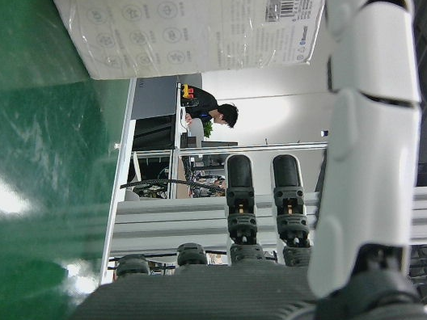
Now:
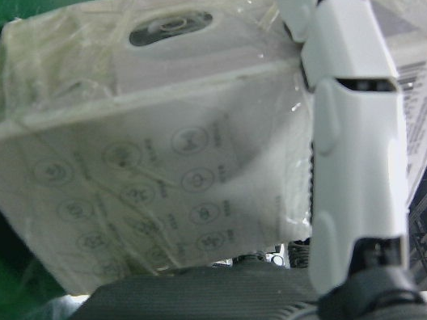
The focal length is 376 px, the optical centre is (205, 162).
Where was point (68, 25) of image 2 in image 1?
out of view
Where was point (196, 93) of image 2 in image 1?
out of view
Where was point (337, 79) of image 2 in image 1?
moved
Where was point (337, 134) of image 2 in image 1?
moved
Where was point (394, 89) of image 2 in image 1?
moved
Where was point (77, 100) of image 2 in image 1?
out of view
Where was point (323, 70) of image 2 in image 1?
moved
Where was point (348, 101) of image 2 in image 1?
moved
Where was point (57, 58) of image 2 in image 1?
out of view
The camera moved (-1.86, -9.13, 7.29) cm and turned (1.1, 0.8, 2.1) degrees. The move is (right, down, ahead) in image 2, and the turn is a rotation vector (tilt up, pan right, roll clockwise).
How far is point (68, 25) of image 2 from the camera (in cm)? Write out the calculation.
In image 1: out of view, so can't triangulate
Depth ≈ 13.4 cm
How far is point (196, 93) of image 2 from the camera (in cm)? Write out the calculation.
In image 1: out of view, so can't triangulate
Depth ≈ 10.1 cm
